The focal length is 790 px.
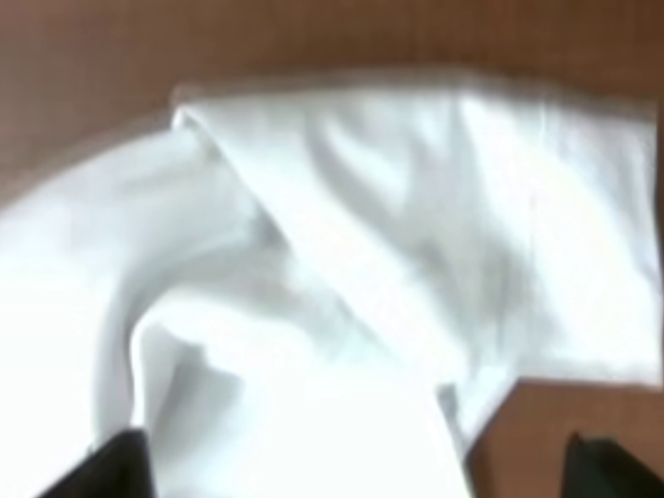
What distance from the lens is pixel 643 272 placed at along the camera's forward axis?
222 mm

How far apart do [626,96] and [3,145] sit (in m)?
0.20

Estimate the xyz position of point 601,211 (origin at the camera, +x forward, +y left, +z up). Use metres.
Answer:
(0.225, -0.078, 0.011)

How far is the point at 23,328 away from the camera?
0.26 metres

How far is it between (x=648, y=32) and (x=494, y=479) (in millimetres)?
137

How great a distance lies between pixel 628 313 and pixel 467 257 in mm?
48

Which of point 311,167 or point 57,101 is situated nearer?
point 311,167

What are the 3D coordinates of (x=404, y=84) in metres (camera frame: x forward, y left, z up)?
(0.238, -0.022, 0.050)

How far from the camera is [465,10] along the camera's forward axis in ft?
0.77

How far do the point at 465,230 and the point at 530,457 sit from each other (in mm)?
67

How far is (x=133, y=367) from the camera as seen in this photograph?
0.807 feet

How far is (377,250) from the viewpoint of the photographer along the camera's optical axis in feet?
0.78

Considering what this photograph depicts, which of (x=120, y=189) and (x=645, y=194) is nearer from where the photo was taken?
(x=645, y=194)

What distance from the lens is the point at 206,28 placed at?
25.1 centimetres

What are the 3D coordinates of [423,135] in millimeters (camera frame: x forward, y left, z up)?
(236, -28, 34)

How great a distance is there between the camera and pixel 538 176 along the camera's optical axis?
0.751 feet

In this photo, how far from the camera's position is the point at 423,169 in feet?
0.77

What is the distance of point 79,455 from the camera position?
25.1cm

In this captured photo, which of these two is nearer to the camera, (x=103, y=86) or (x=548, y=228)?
(x=548, y=228)

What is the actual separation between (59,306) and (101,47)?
84mm

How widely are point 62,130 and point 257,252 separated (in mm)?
78
